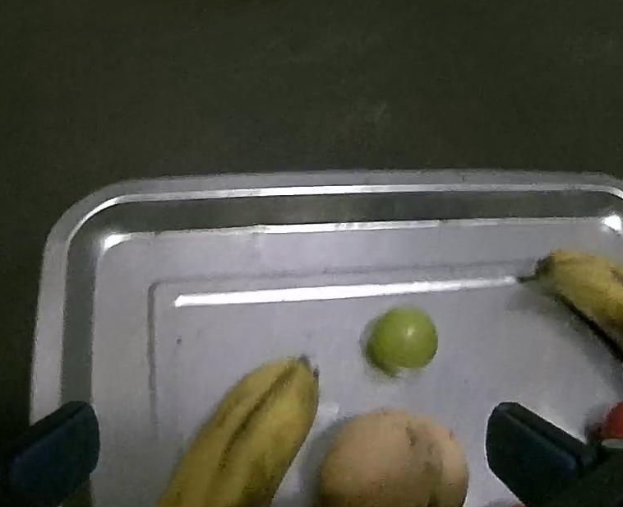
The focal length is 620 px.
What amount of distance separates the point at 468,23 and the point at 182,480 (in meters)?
0.34

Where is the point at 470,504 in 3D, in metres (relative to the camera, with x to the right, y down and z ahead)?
(0.060, 0.094, 0.214)

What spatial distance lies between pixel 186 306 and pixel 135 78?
0.507ft

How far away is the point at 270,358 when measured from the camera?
0.798 feet

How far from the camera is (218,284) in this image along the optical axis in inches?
10.20

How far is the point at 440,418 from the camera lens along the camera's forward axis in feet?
0.77

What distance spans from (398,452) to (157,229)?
5.71 inches

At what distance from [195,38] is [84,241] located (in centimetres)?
16.6

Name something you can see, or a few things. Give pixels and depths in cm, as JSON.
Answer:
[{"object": "striped tan melon", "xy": [391, 481], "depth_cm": 18.4}, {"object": "metal tray", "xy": [91, 234], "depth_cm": 25.6}, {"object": "dark table", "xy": [371, 86], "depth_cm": 34.0}]

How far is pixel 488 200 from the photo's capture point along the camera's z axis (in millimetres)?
285

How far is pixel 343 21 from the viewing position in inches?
14.80

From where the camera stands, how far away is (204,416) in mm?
227

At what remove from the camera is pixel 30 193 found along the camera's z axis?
0.929 ft

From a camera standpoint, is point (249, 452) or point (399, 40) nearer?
point (249, 452)

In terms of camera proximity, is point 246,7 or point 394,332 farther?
point 246,7

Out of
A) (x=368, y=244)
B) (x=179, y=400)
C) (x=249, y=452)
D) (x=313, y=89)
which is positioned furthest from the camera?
(x=313, y=89)

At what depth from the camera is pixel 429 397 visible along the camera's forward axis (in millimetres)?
239

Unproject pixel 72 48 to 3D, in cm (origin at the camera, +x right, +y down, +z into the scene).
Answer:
(-14.8, -12.8, 34.9)
